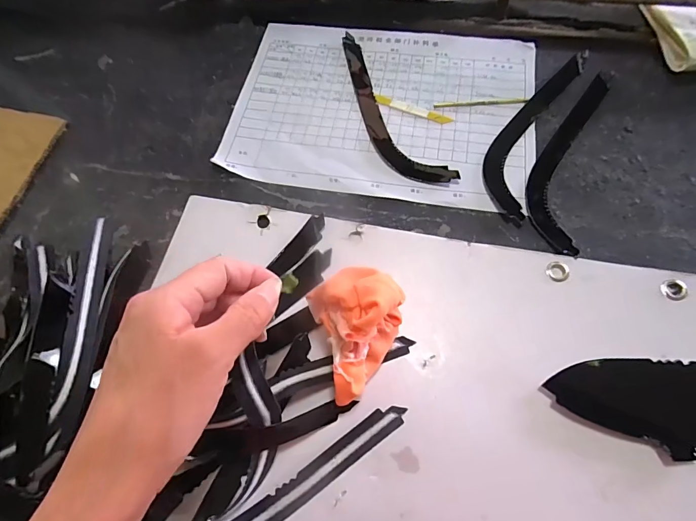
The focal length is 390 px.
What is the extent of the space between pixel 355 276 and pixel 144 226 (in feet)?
0.687

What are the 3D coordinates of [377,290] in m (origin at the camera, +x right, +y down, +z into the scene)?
(0.018, 0.018, 0.234)

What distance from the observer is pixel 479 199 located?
333 mm

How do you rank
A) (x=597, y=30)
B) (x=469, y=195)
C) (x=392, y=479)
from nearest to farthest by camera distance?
1. (x=392, y=479)
2. (x=469, y=195)
3. (x=597, y=30)

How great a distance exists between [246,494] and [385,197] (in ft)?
0.802

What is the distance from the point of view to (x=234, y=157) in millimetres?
366

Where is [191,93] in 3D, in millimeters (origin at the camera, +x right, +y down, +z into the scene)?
(-164, -175, 409)

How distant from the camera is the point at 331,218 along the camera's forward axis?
328 millimetres

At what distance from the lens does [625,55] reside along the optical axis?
0.395 m

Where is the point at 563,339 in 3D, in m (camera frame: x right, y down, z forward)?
(0.155, 0.057, 0.281)

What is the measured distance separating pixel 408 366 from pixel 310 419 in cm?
7.7

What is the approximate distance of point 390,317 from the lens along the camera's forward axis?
0.269 m

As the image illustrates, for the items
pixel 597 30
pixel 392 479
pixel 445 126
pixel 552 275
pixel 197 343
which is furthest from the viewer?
pixel 597 30

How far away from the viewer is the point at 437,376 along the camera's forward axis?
275 mm

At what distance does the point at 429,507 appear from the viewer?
0.797ft

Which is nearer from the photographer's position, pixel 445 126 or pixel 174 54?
pixel 445 126

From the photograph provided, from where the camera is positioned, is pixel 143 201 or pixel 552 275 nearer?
pixel 552 275

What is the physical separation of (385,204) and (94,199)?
0.265 m

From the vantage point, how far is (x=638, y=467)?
0.800 ft

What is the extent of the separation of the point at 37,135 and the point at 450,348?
1.450 feet

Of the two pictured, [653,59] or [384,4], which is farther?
[384,4]

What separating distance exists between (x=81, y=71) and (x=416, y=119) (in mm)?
377

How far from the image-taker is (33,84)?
0.427 meters
